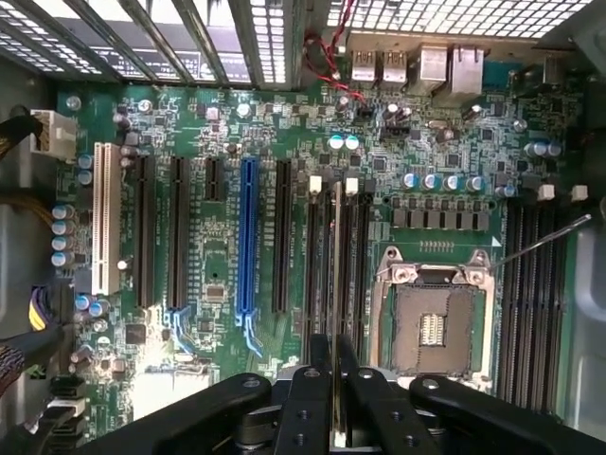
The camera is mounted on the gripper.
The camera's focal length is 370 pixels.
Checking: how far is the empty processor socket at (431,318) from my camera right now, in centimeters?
Roughly 23.1 centimeters.
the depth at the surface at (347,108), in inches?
Approximately 8.8 inches.
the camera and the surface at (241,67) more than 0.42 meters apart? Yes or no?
no
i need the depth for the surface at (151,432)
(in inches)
About 3.0 inches from the camera.
